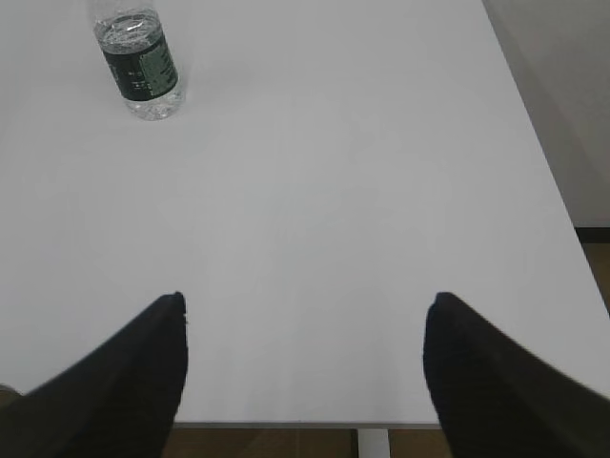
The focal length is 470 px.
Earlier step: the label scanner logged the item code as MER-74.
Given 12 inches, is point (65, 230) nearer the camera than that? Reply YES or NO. NO
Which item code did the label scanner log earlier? MER-74
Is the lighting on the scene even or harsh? Even
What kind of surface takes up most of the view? It is a plain white tabletop.
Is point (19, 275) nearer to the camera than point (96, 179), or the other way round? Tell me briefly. Looks like point (19, 275).
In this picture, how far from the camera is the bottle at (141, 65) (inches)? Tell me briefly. 17.2 inches from the camera.
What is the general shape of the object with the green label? Roughly cylindrical
